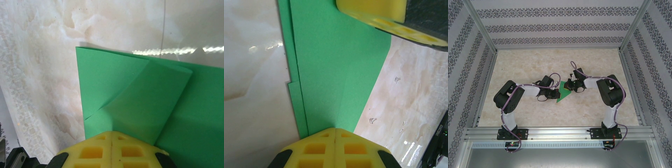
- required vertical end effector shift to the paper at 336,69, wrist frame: up by 0.043 meters
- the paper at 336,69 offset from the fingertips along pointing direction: 0.012 meters
